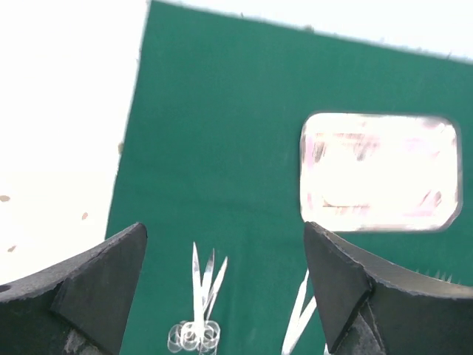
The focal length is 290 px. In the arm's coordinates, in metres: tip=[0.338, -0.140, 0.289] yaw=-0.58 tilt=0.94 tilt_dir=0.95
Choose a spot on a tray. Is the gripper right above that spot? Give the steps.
Tray: pixel (380, 173)
Where the gripper would land: (221, 214)
Gap right in the picture ≈ 0.238 m
Gap up in the picture ≈ 0.062 m
Picture right, in the arm's axes = (cos(yaw), sin(yaw)) = (cos(-0.58), sin(-0.58)) = (0.836, -0.548)
Picture up, in the arm's axes = (-sin(yaw), cos(yaw)) = (0.548, 0.836)
Move = gap right · picture right + gap up · picture up = 0.238 · (0.836, -0.548) + 0.062 · (0.548, 0.836) = (0.233, -0.079) m
Target = tip + move = (0.338, -0.140) + (0.233, -0.079) = (0.571, -0.219) m
Distance to move = √(0.233² + (-0.079)²) = 0.246 m
Lined up (within 0.02 m)? 0.246 ≥ 0.02, so no
